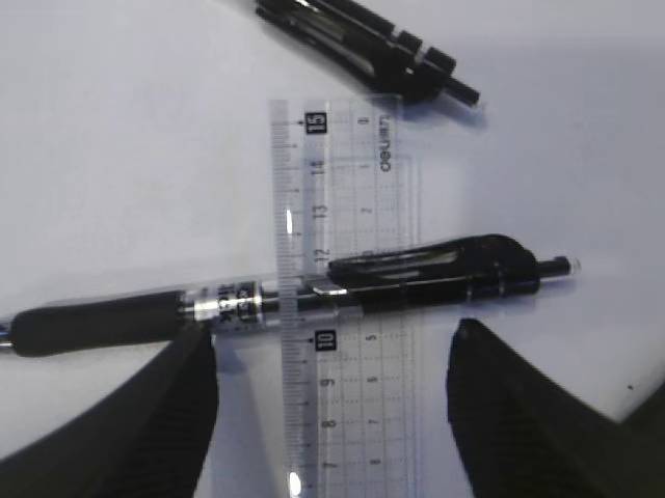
Query: Give the end-effector-frame move to the pen at (485, 267), all three parts.
Result: Travel 3.8 cm to the right, 1.4 cm up and 0.8 cm forward.
